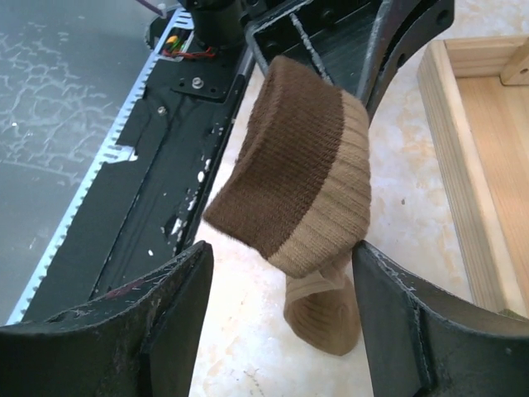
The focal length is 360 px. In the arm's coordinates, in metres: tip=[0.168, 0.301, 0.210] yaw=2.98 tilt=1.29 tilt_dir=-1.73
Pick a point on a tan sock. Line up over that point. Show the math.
Tan sock: pixel (321, 313)
Spot straight below the gripper: (282, 250)
Gap right in the image ≈ 0.031 m
Gap up in the image ≈ -0.004 m
Image right, in the arm's axes = (cos(yaw), sin(yaw)) = (cos(2.98), sin(2.98)) = (-0.987, 0.161)
Image up, in the arm's axes = (-sin(yaw), cos(yaw)) = (-0.161, -0.987)
Move = gap right · image right + gap up · image up = 0.031 · (-0.987, 0.161) + (-0.004) · (-0.161, -0.987) = (-0.030, 0.009) m
Goal = tip + move = (0.168, 0.301) + (-0.030, 0.009) = (0.138, 0.310) m
Distance to move = √((-0.030)² + 0.009²) = 0.031 m
Lined up to begin with (within 0.02 m)? 0.031 ≥ 0.02, so no
